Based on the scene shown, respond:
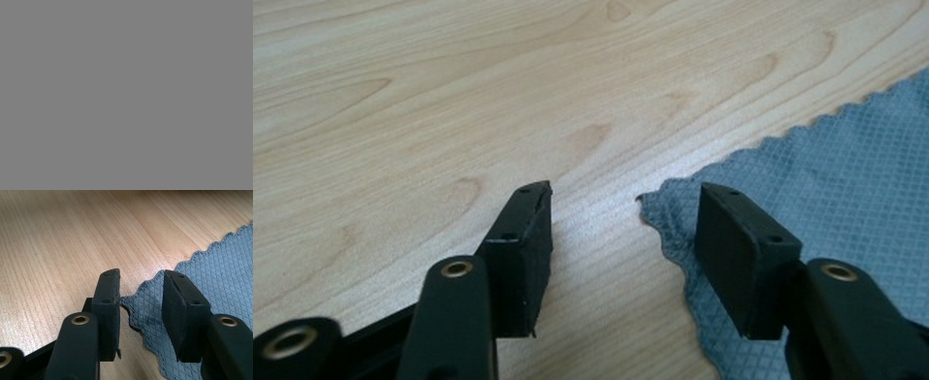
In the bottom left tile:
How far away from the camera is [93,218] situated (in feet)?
0.467

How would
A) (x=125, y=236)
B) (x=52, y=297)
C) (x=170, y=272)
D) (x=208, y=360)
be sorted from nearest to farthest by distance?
(x=208, y=360), (x=170, y=272), (x=52, y=297), (x=125, y=236)

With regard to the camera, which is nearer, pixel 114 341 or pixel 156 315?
pixel 114 341

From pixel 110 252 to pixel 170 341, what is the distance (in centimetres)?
6.2

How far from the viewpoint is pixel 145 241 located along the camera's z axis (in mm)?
135

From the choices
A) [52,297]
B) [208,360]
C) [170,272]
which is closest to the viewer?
[208,360]

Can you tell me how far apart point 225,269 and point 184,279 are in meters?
0.053

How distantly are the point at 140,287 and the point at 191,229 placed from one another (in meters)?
0.058

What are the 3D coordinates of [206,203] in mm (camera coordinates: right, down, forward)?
(60, -61, 155)

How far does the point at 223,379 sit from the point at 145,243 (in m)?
0.092

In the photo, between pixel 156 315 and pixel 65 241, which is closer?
pixel 156 315

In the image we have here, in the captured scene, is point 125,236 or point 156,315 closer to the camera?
point 156,315

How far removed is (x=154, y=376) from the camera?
0.096 meters

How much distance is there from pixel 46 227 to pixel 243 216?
5.40 inches

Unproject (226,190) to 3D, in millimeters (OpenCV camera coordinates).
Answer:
(78, -74, 164)

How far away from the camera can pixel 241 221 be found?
147 millimetres

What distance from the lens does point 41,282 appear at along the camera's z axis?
0.116 m

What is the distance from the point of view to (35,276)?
0.118 metres

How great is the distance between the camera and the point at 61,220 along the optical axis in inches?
5.53

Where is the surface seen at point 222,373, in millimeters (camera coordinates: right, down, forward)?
(27, 25, 60)

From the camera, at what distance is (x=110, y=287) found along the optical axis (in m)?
0.081

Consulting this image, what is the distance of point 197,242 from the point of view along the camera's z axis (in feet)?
0.445
